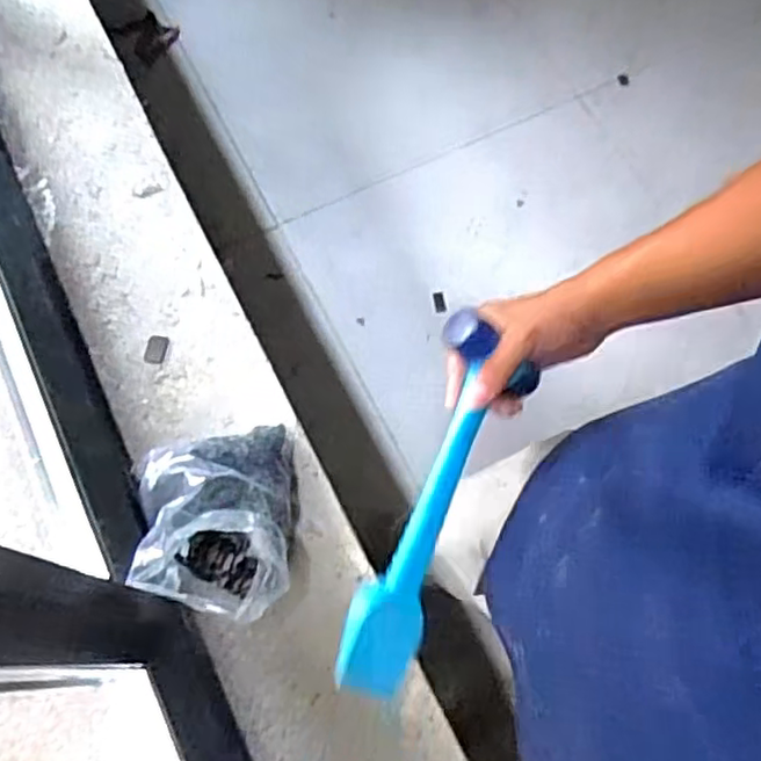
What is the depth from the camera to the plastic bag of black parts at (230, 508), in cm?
77.0
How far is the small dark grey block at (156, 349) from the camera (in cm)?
88.8
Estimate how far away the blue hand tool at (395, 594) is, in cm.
57.7
